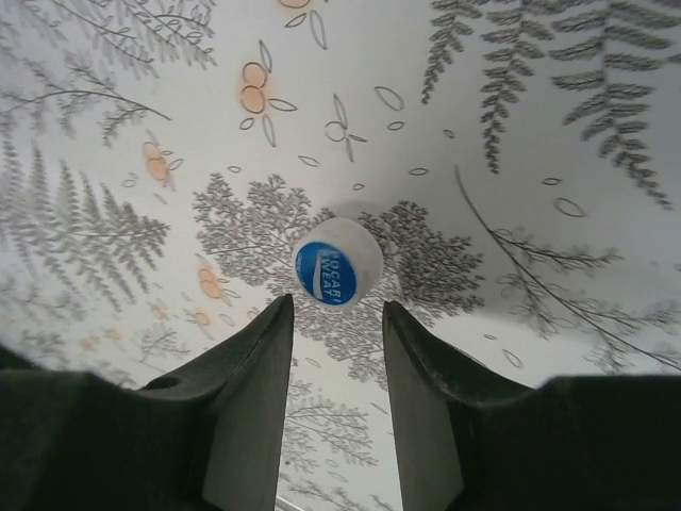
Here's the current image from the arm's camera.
**What is the distance between the camera and pixel (165, 340)?**
Approximately 24.1 cm.

**How far from the camera would you say pixel (551, 347) is?**
Approximately 13.9 cm.

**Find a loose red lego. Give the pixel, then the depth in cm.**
Not in the image.

